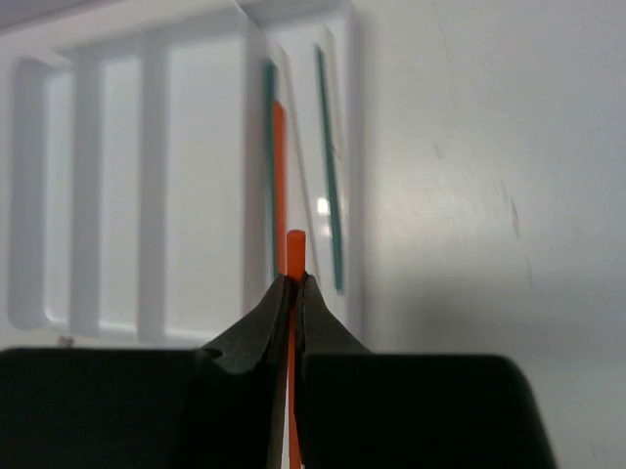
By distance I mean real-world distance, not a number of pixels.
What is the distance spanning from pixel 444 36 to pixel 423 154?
8.5 centimetres

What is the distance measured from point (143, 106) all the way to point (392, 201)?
0.820 feet

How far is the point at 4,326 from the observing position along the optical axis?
0.421 meters

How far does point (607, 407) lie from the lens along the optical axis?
23.2cm

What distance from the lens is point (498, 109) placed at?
257 millimetres

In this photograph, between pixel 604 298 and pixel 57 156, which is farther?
pixel 57 156

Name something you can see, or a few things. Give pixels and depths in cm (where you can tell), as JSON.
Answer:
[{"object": "orange chopstick", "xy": [279, 166], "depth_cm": 30.5}, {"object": "red chopstick", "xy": [294, 250]}]

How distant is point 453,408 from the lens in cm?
3.1

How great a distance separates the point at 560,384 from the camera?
0.790 ft

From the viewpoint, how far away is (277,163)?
305 millimetres

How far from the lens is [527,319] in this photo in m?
0.248

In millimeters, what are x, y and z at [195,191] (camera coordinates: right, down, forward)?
(-103, -42, 332)

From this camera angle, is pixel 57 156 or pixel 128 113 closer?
pixel 128 113

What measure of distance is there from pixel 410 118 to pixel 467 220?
8.4 cm

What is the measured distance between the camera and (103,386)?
3.2cm

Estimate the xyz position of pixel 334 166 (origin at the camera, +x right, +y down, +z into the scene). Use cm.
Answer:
(1.6, -5.6, 29.3)

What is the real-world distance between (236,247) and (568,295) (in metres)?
0.240

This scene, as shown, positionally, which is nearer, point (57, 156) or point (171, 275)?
point (171, 275)
